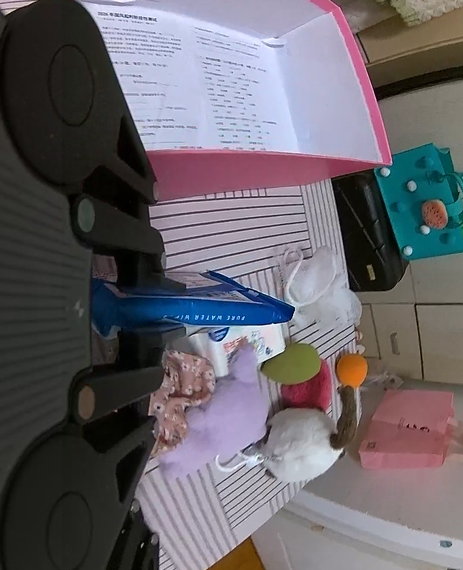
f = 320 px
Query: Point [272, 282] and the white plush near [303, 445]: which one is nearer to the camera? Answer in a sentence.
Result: Measured from the camera, the closer of point [272, 282] and the white plush near [303, 445] is the white plush near [303, 445].
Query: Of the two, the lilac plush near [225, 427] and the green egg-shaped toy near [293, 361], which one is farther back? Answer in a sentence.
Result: Of the lilac plush near [225, 427] and the green egg-shaped toy near [293, 361], the one sitting further away is the green egg-shaped toy.
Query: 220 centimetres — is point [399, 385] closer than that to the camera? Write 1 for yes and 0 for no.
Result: 1
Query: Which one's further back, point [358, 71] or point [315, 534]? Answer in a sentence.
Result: Between point [358, 71] and point [315, 534], the greater distance from the camera belongs to point [315, 534].
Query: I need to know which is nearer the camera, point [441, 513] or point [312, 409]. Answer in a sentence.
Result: Of point [441, 513] and point [312, 409], the shallower in depth is point [312, 409].
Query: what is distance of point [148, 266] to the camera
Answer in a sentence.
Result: The range from the camera to point [148, 266] is 10.4 centimetres.
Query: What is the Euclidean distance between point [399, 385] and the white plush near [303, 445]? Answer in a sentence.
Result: The estimated distance from the white plush near [303, 445] to point [399, 385] is 105.8 centimetres.
